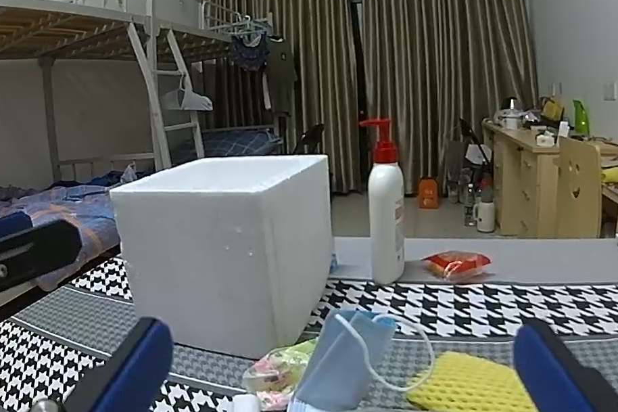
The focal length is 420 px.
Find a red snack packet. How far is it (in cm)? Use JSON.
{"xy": [448, 265], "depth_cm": 51.0}
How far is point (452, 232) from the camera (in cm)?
289.7
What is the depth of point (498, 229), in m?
2.83
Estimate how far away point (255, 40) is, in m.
3.02
